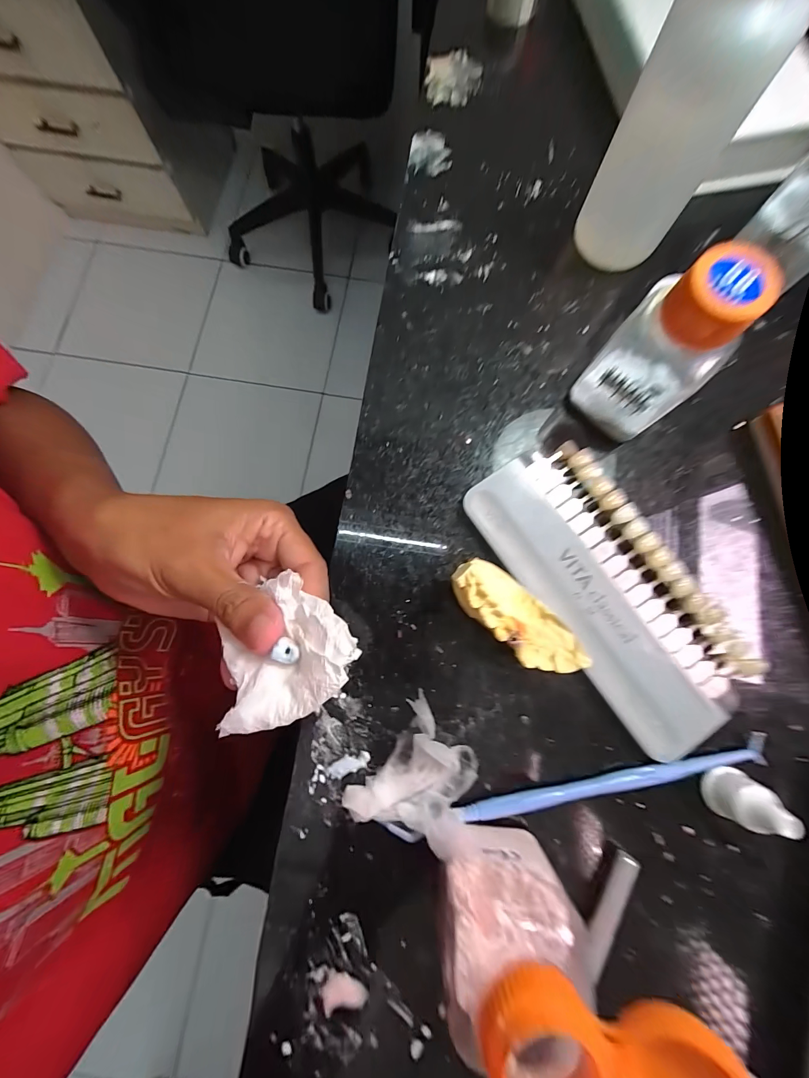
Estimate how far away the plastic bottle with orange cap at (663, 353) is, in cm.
15.1
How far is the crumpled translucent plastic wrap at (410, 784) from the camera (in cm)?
15.0
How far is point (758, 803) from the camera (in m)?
0.136
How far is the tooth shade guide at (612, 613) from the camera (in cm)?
16.7
